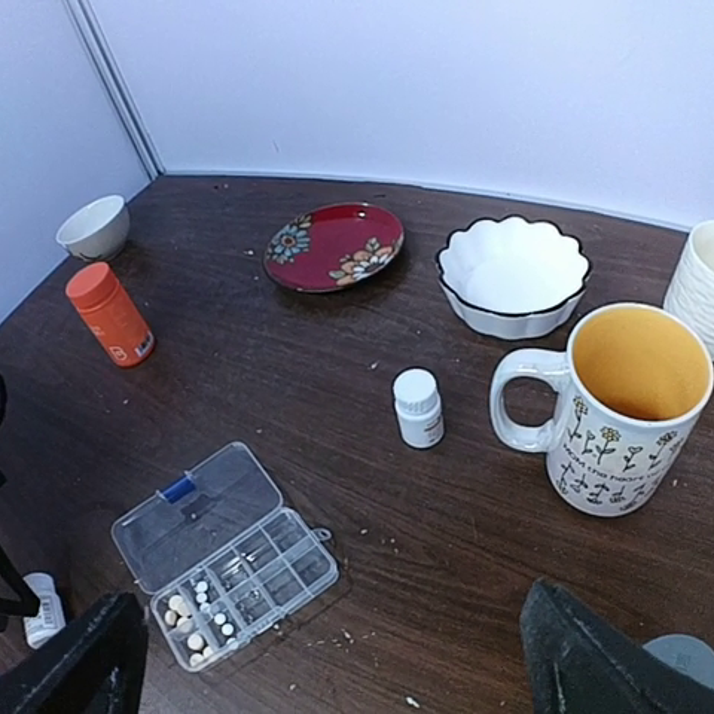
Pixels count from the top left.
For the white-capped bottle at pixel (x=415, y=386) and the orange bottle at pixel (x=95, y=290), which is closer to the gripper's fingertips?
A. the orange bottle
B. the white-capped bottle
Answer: B.
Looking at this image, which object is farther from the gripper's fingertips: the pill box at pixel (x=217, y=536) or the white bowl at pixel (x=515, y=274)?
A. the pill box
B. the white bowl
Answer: B.
